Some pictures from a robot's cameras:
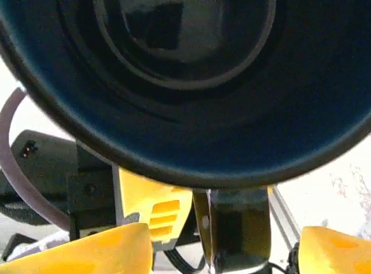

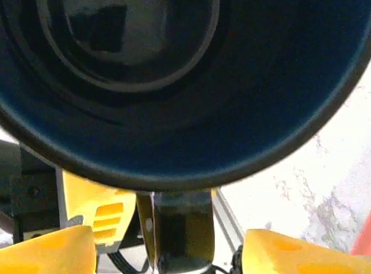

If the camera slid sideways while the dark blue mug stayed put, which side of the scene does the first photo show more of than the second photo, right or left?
Left.
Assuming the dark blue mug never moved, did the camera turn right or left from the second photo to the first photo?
Left.
